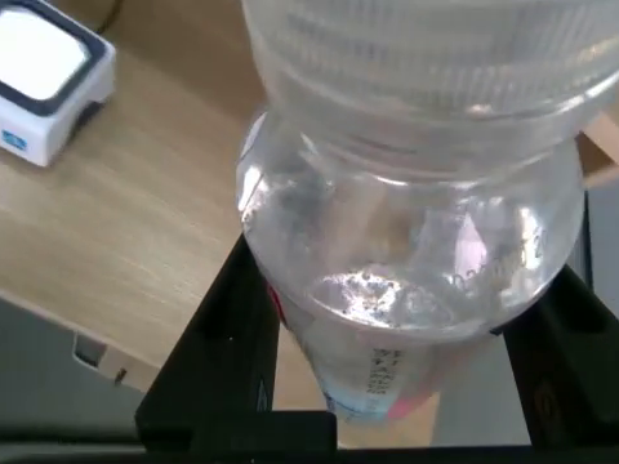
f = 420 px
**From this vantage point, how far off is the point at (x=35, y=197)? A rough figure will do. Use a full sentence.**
Measured from the camera, the point at (x=35, y=197) is 38 cm away.

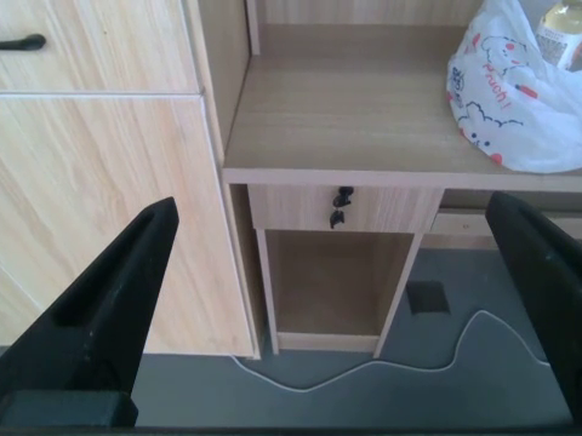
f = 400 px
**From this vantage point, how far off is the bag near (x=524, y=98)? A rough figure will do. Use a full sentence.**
Measured from the camera, the bag near (x=524, y=98) is 52 cm away.

